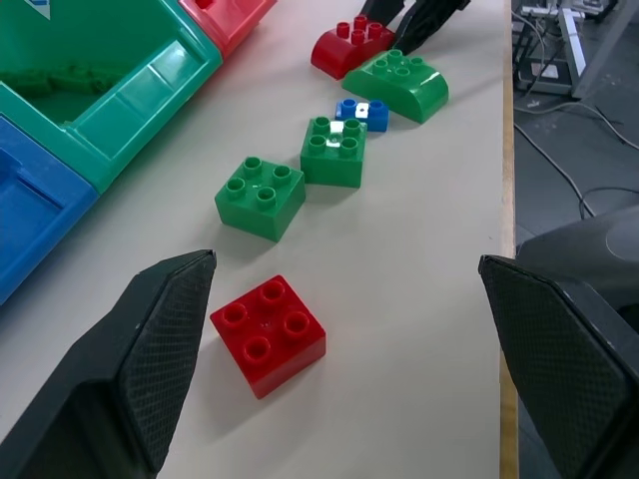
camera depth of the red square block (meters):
0.14
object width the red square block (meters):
0.03
